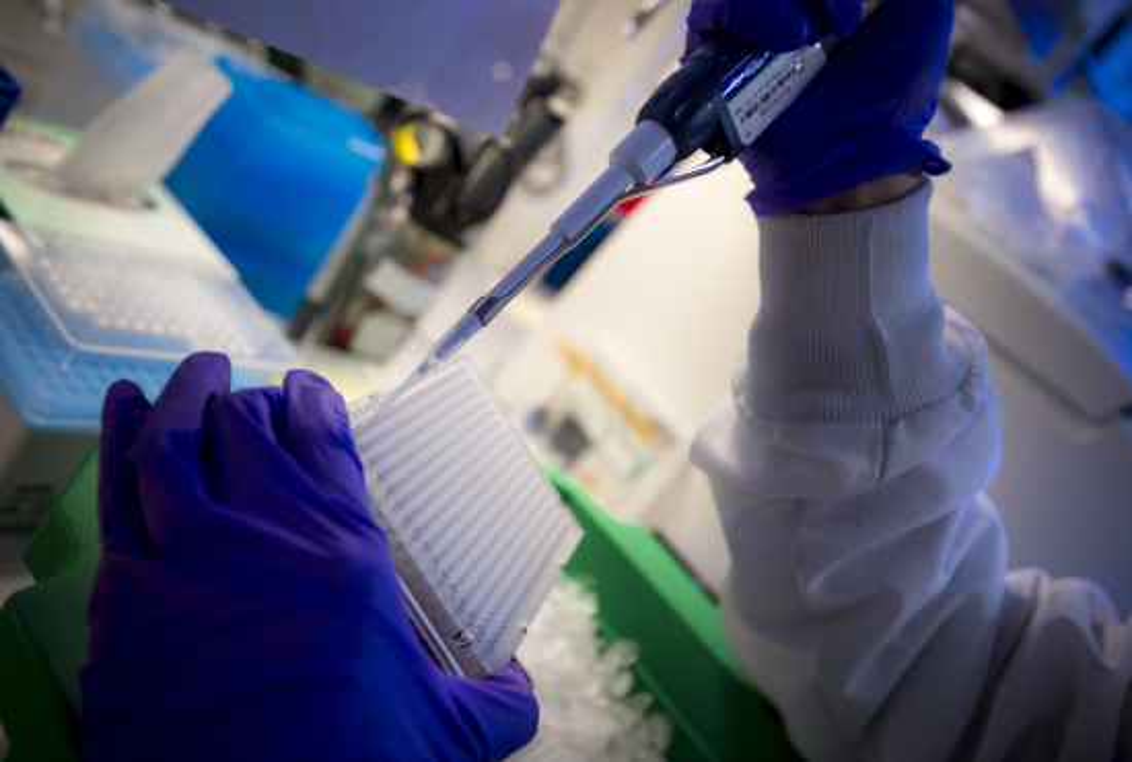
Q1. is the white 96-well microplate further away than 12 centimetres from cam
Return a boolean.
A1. True

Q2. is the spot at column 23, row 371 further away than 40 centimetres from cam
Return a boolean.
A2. False

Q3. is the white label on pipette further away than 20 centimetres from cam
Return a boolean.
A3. True

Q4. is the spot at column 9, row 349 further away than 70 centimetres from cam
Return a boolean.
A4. False

